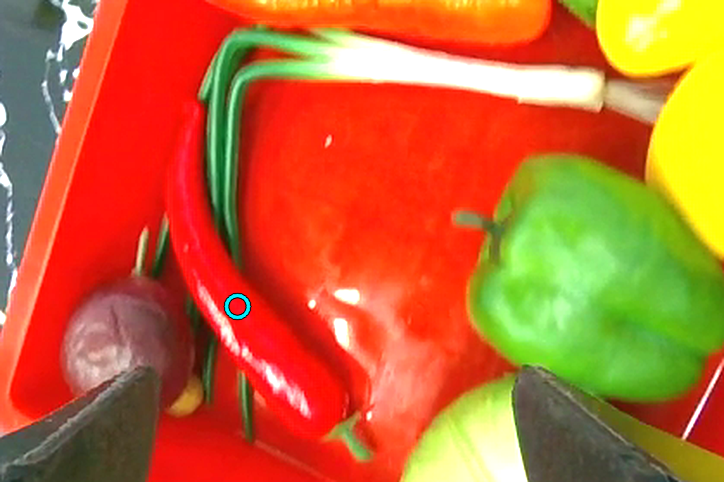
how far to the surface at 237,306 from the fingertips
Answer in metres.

Around 0.150 metres to the surface at 237,306.

